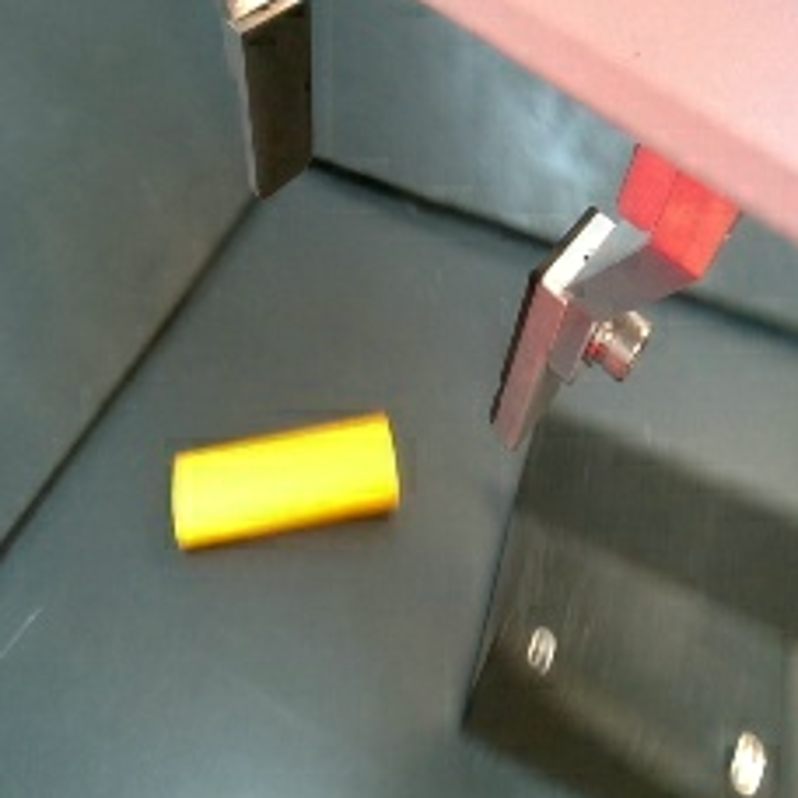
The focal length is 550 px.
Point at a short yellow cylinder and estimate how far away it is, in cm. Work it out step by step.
Pixel: (327, 474)
Edges: (173, 503), (393, 461)
Size in the image = √((393 − 173)² + (503 − 461)²) = 224 px
Physical size ≈ 9.8 cm
Depth = focal length × physical size / size in the image = 550 × 9.8 / 224 = 24.1 cm
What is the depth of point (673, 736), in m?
0.21
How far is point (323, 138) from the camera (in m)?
0.38
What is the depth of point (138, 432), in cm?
28.5
